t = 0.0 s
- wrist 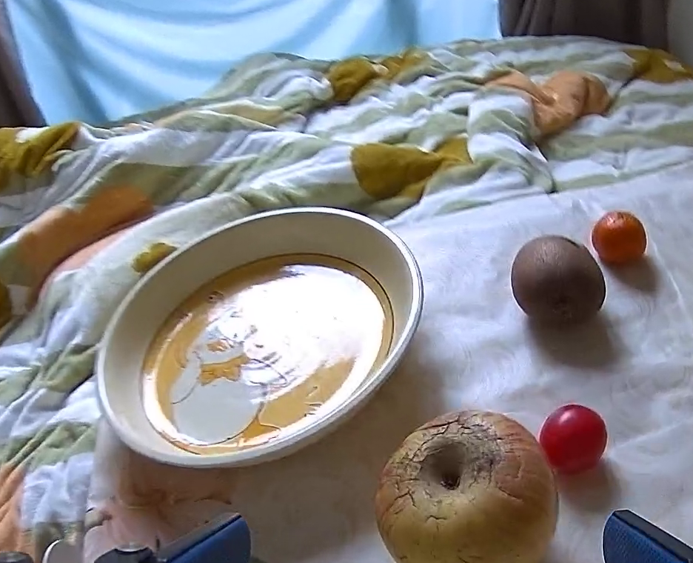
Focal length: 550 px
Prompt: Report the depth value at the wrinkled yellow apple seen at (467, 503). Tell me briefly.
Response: That's 16.8 centimeters.

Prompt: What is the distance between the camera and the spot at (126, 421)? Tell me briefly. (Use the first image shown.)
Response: Estimated at 27.2 centimeters.

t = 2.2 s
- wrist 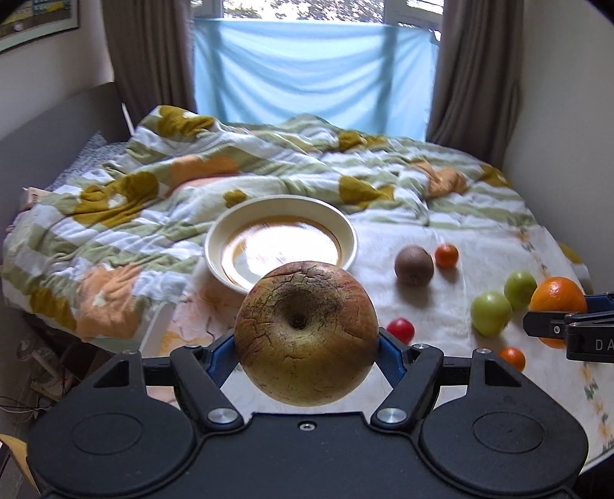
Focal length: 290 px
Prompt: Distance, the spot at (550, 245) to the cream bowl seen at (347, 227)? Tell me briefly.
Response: roughly 42.0 centimeters

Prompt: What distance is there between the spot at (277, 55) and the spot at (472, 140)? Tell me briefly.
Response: roughly 111.8 centimeters

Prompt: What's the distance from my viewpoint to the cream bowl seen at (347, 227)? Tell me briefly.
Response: The cream bowl seen at (347, 227) sits about 37.8 centimeters away.

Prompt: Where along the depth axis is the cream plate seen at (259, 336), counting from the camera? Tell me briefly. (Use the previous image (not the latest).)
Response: Estimated at 32.8 centimeters.

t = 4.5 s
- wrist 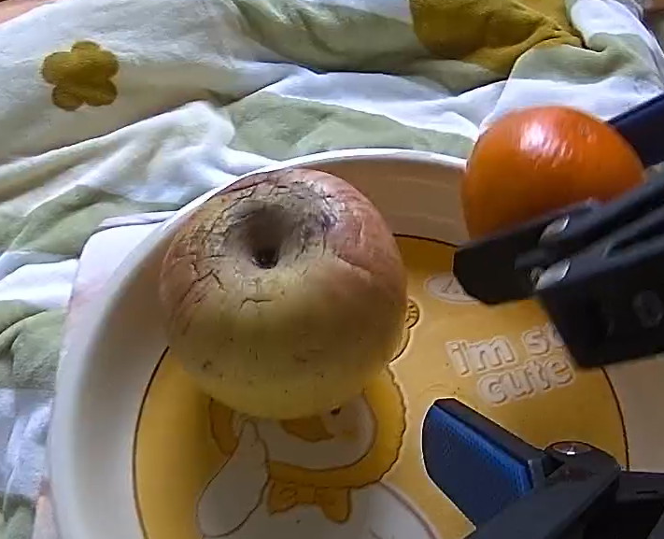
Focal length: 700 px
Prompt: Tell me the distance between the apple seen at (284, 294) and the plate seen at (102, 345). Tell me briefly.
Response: 6.2 centimeters

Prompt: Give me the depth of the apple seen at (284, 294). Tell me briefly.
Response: Maybe 17.2 centimeters.

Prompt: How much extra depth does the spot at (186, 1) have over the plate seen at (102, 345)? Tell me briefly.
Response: It's 36.4 centimeters deeper.

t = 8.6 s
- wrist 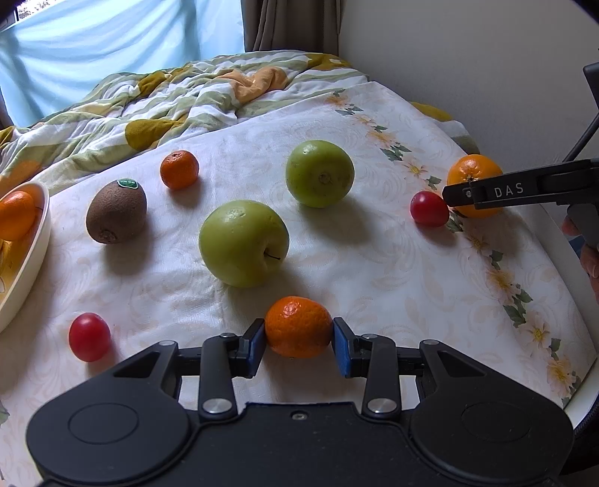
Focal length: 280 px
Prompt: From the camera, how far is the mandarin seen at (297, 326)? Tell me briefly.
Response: 12.6 centimeters, roughly.

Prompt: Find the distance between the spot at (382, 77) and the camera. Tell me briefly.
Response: I'd say 89.7 centimeters.

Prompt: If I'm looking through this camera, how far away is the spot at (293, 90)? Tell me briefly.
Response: I'd say 71.1 centimeters.

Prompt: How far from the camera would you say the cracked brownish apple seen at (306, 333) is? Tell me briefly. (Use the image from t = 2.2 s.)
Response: Around 11.0 centimeters.

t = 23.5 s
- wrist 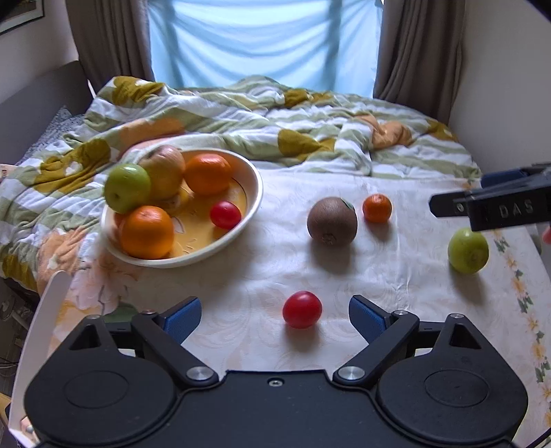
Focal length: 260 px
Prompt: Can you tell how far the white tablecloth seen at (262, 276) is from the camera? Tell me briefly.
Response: About 24.1 centimeters from the camera.

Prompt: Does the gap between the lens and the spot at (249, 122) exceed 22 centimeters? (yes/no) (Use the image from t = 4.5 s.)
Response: yes

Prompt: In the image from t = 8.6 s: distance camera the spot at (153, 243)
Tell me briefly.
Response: Roughly 19.4 centimeters from the viewpoint.

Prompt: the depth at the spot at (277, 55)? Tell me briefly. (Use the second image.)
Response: Close to 116.7 centimeters.

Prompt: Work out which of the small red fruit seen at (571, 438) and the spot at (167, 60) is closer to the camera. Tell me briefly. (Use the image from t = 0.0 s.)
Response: The closer one is the small red fruit seen at (571, 438).

